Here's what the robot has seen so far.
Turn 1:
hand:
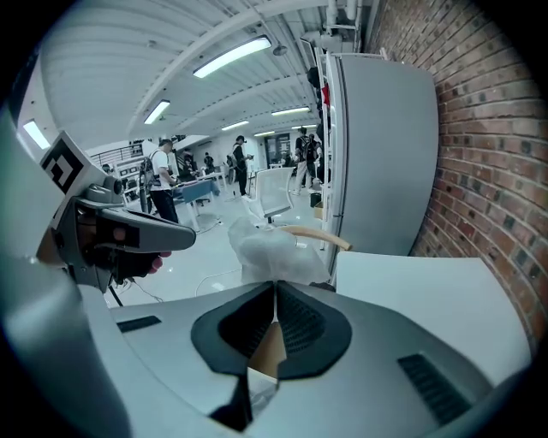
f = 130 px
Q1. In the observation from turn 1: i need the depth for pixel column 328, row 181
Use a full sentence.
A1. In camera coordinates, pixel column 328, row 181 has a depth of 1.11 metres.

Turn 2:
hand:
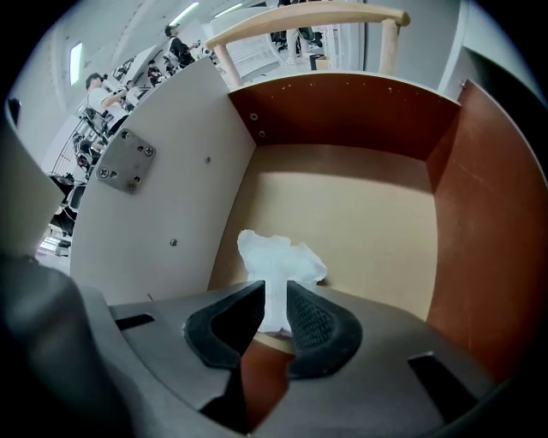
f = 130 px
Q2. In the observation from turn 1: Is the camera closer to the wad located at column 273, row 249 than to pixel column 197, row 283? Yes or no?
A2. Yes.

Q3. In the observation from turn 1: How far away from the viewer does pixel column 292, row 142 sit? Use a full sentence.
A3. The picture puts pixel column 292, row 142 at a depth of 4.12 metres.

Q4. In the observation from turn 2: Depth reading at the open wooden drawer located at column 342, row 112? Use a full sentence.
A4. Along the camera's viewing axis, the open wooden drawer located at column 342, row 112 is 0.11 metres out.

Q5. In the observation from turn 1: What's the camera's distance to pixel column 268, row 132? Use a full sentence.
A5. From the lens, pixel column 268, row 132 is about 4.08 metres away.

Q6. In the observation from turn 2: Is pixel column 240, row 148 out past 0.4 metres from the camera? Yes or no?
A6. No.

